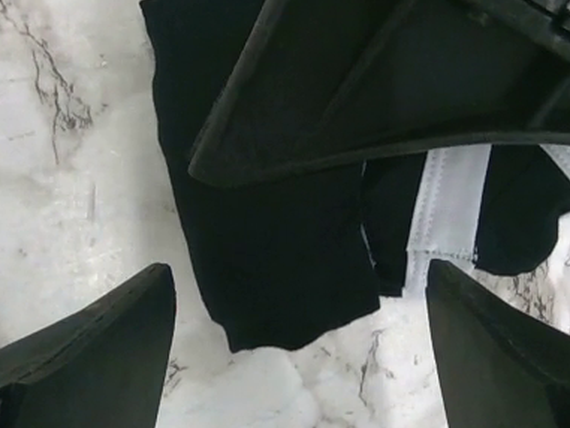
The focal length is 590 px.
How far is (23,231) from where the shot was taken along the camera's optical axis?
0.184 m

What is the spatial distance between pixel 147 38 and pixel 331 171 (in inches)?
2.55

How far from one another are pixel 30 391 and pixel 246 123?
84 mm

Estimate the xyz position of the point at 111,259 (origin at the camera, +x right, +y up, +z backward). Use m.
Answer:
(-0.054, -0.014, -0.189)

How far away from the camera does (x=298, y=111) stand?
0.137 metres

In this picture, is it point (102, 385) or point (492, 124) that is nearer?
point (102, 385)

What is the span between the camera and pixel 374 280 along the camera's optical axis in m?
0.181

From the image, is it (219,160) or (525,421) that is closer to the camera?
(525,421)

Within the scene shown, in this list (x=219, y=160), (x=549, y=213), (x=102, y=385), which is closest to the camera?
(x=102, y=385)

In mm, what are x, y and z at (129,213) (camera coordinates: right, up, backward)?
(-48, 0, -186)

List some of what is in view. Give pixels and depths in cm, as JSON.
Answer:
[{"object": "black underwear", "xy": [276, 238], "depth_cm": 17.9}]

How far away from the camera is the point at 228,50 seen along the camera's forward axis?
171 mm

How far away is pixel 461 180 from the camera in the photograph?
16.8cm

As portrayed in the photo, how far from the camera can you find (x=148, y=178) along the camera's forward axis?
0.184 metres

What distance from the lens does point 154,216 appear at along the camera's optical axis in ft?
0.615

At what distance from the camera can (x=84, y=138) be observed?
0.179m

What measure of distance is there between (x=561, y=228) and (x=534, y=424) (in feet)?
0.504

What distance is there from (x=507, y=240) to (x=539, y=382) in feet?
0.368
